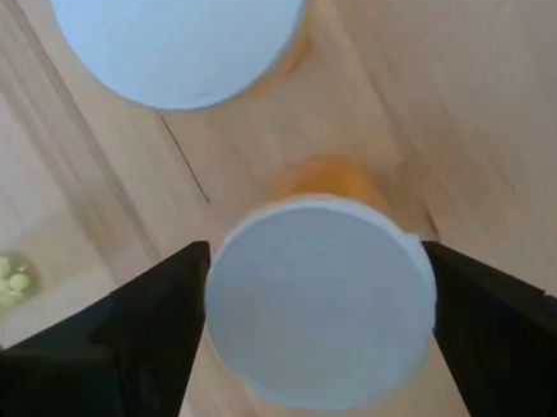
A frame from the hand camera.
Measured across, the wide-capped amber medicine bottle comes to 4.3 centimeters.
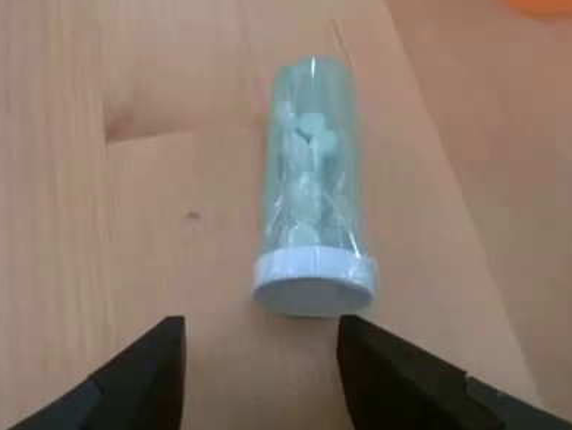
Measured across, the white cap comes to 2.4 centimeters.
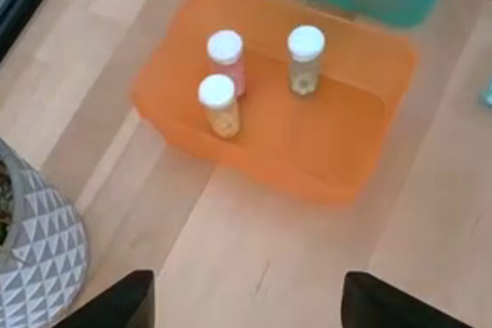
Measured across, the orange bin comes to 13.4 centimeters.
